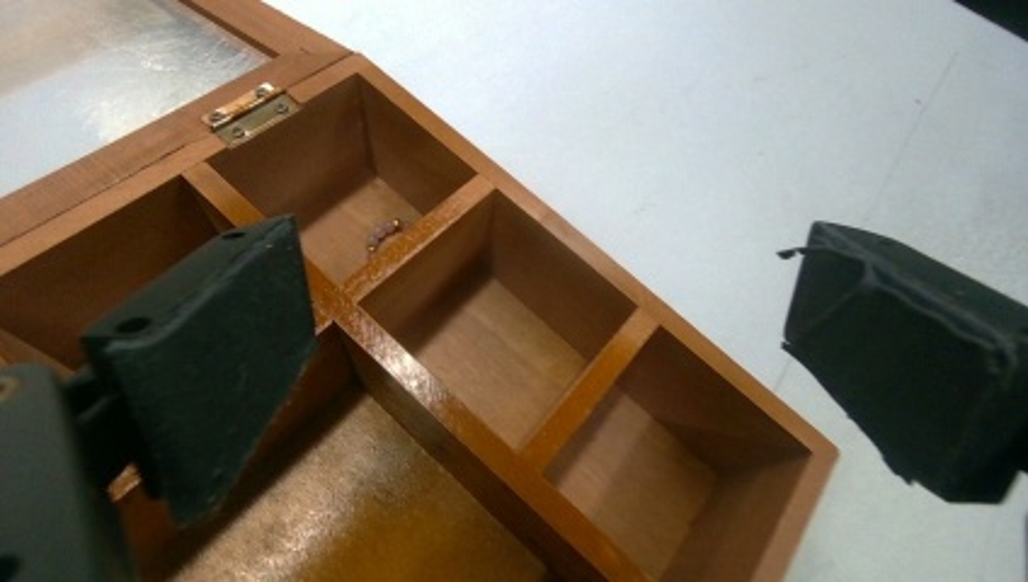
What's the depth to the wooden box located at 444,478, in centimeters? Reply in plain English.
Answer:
The depth of the wooden box located at 444,478 is 16.8 centimeters.
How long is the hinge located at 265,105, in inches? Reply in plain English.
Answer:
Lengthwise, the hinge located at 265,105 comes in at around 1.0 inches.
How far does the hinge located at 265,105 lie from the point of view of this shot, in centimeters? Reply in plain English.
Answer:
Seen from the camera, the hinge located at 265,105 lies at a depth of 16.3 centimeters.
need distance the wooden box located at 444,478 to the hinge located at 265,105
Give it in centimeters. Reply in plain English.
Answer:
The wooden box located at 444,478 and the hinge located at 265,105 sit about 13.0 centimeters from each other.
